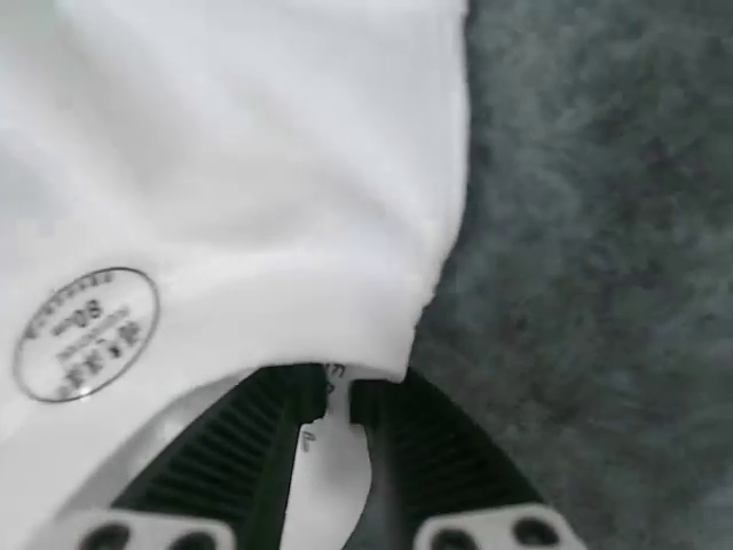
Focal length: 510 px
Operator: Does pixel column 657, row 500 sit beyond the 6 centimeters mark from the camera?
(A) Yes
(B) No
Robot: A
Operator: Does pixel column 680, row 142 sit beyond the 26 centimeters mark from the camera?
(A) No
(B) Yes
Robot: A
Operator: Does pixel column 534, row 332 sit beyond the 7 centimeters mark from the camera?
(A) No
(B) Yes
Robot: B
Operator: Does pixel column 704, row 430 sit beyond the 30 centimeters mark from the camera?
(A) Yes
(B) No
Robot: B
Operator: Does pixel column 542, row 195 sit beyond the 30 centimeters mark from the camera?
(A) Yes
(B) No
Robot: B
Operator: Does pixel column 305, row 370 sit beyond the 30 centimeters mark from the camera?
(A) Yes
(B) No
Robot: B
